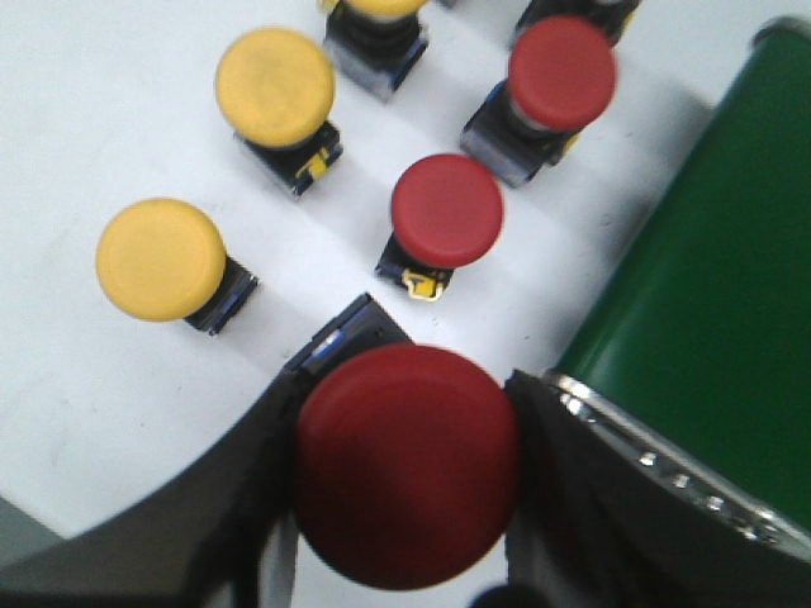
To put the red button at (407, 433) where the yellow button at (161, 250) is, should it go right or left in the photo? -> left
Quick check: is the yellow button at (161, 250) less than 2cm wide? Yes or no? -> no
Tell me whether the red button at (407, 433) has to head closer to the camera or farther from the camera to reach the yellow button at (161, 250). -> farther
